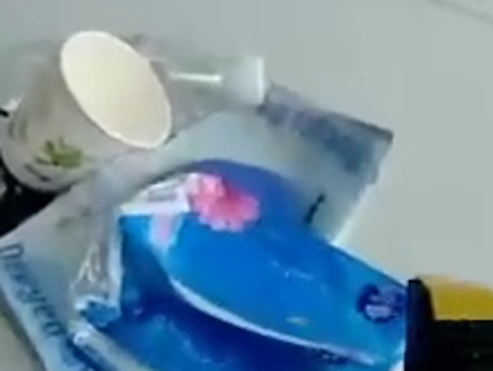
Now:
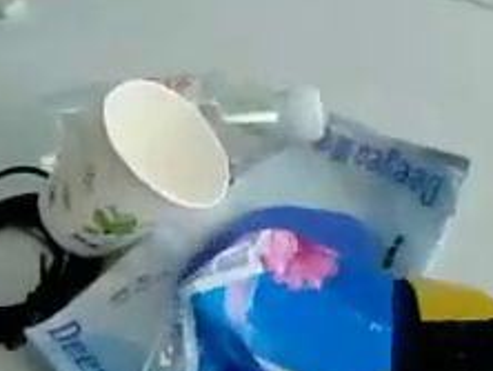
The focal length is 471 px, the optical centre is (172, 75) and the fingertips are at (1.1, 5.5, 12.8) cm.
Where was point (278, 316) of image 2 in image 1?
[200, 251]
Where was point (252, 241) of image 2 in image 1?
[181, 180]
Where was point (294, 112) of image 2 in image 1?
[237, 77]
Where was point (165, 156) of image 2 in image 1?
[113, 100]
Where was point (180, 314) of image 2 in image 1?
[109, 236]
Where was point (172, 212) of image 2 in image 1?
[114, 148]
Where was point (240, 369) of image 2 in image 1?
[159, 293]
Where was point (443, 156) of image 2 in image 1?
[369, 128]
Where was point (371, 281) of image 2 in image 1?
[290, 231]
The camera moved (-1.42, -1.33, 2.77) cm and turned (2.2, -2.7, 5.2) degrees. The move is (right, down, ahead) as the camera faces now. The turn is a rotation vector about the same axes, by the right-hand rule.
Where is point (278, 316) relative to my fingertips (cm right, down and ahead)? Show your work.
In image 1: (200, 251)
Lens distortion: too large to triangulate
Depth by eye ≈ 16.8 cm
Right of the camera ≈ 4.3 cm
Down from the camera ≈ 9.7 cm
Offset = (right, down, depth) − fingertips = (4.3, 9.7, 16.8) − (1.1, 5.5, 12.8) = (3.2, 4.2, 4.0) cm
Would the fingertips close on that exact spot? no
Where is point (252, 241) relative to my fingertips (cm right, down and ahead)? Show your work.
In image 1: (181, 180)
Lens distortion: too large to triangulate
Depth by eye ≈ 18.7 cm
Right of the camera ≈ 3.3 cm
Down from the camera ≈ 6.9 cm
Offset = (right, down, depth) − fingertips = (3.3, 6.9, 18.7) − (1.1, 5.5, 12.8) = (2.2, 1.4, 5.9) cm
Would the fingertips close on that exact spot? no
